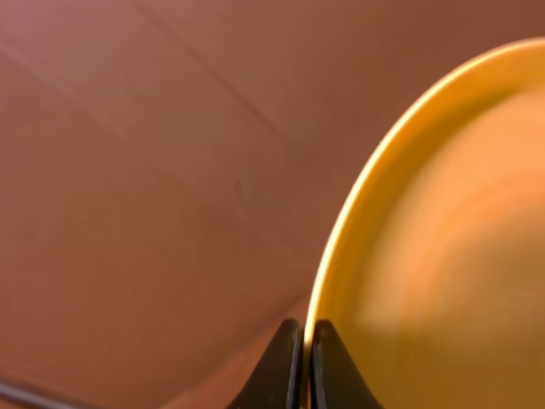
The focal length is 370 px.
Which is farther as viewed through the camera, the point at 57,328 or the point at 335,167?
the point at 57,328

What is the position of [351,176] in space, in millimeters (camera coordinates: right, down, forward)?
(125, -44, 575)

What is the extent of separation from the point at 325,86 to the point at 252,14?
0.129 meters

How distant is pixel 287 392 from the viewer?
0.061 m

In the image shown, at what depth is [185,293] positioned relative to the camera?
0.682 metres

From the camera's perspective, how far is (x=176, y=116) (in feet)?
1.713

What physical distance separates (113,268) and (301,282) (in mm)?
322

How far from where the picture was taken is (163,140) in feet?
1.765

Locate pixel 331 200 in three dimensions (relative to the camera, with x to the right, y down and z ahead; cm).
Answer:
(9.5, -0.6, 59.4)

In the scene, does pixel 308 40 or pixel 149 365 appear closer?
pixel 308 40

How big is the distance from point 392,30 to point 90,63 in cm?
38.9

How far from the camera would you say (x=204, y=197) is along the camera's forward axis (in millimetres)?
585

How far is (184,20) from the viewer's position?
465 mm

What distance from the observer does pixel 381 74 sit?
1.651ft

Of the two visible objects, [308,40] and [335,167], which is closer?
[308,40]

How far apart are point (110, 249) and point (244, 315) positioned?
26.5cm

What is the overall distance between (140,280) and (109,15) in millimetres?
412

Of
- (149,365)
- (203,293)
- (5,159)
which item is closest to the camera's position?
(5,159)

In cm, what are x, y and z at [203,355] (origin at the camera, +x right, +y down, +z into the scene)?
(-13.8, 30.7, 76.9)

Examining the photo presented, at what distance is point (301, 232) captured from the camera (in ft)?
2.044

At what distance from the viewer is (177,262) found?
2.120ft

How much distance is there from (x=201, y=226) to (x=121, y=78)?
0.242 metres

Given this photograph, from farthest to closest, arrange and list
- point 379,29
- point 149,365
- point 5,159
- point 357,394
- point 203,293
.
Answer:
point 149,365
point 203,293
point 5,159
point 379,29
point 357,394
